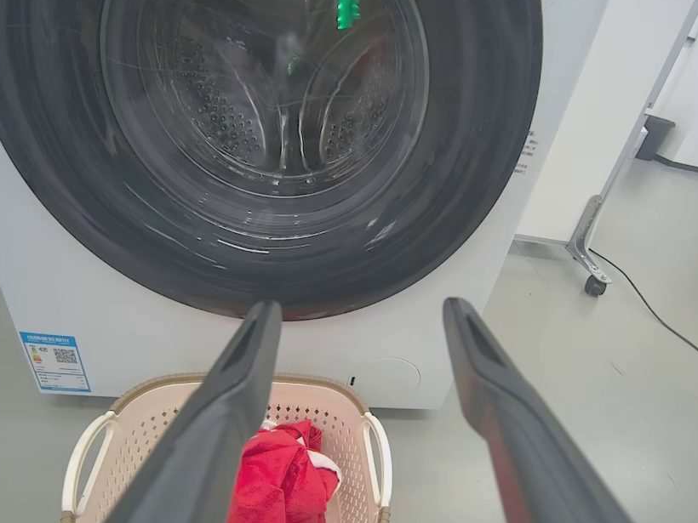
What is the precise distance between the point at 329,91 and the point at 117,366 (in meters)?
0.451

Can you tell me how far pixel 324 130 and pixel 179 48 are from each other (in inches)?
6.55

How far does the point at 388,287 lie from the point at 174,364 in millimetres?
315

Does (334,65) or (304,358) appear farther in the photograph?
(304,358)

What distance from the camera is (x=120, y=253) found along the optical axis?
453 millimetres

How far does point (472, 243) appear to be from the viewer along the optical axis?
1.677 ft

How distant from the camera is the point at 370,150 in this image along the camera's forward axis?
45.7 centimetres

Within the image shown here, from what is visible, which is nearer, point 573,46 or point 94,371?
point 573,46

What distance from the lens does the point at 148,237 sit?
17.73 inches

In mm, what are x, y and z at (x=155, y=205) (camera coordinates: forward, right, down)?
(447, -206, -60)

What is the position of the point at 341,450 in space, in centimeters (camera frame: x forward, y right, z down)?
(50.8, -0.8, 23.3)

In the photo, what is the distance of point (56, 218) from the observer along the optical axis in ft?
1.401

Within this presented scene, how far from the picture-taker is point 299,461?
0.430 metres

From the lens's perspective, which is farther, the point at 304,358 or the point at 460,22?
the point at 304,358

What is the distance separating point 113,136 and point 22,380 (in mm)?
364

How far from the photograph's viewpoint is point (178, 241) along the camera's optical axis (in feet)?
1.483

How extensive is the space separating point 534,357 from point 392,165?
0.729 m

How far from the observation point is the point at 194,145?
1.488 feet

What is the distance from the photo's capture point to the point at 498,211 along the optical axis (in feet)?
1.597

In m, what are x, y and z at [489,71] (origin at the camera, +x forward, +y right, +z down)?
(0.379, 0.129, -0.174)

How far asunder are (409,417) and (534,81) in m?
0.552
